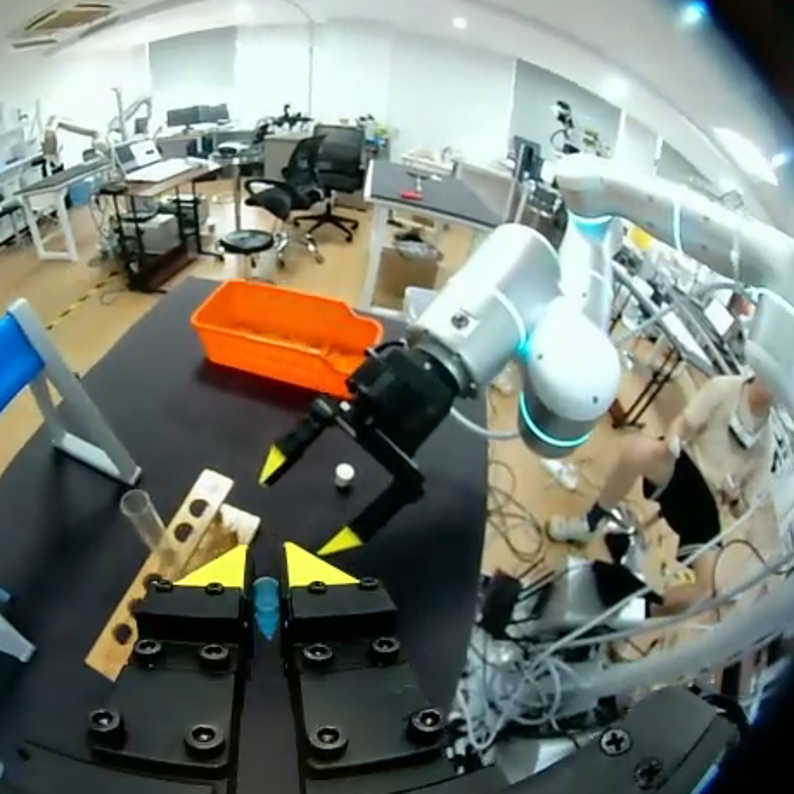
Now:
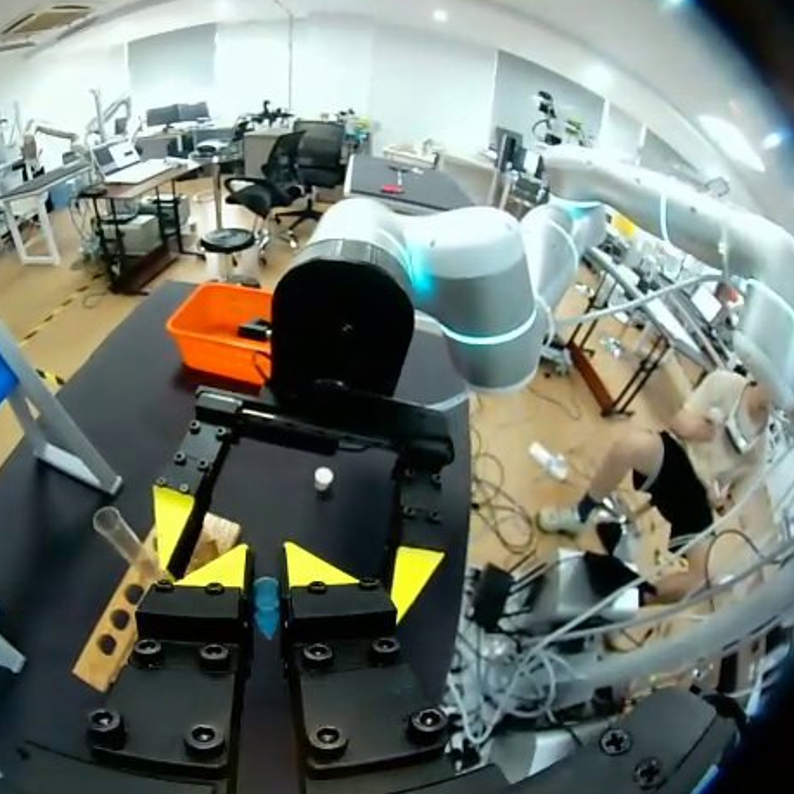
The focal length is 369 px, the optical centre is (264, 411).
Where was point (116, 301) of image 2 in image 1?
[134, 299]
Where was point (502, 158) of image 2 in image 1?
[520, 167]
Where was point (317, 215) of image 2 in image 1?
[335, 219]
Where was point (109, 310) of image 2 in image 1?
[127, 307]
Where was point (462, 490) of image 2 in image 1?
[478, 495]
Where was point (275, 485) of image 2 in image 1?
[296, 480]
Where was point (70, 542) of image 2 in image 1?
[83, 533]
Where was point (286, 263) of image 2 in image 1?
[303, 266]
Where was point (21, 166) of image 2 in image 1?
[41, 162]
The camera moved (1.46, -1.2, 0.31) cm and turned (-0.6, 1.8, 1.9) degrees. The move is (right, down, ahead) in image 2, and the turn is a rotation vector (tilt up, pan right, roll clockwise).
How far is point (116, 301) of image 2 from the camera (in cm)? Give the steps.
In image 1: (134, 299)
Lens distortion: too large to triangulate
Depth: about 214.3 cm
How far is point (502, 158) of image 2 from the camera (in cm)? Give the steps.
In image 1: (520, 167)
Lens distortion: too large to triangulate
Depth: about 302.8 cm
